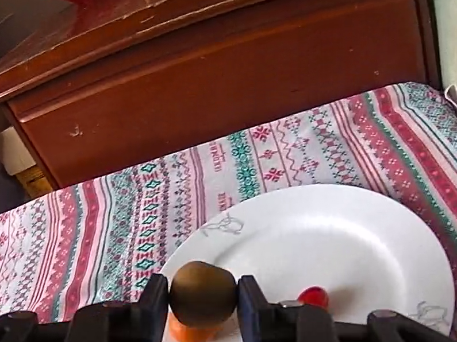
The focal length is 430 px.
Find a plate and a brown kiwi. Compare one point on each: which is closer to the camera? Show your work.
Plate: at (350, 252), depth: about 27.8 cm
Brown kiwi: at (204, 294), depth: about 13.7 cm
Depths: 13.7 < 27.8
Closer: brown kiwi
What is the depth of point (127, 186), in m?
0.43
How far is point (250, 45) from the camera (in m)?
0.38
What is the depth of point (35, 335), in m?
0.09
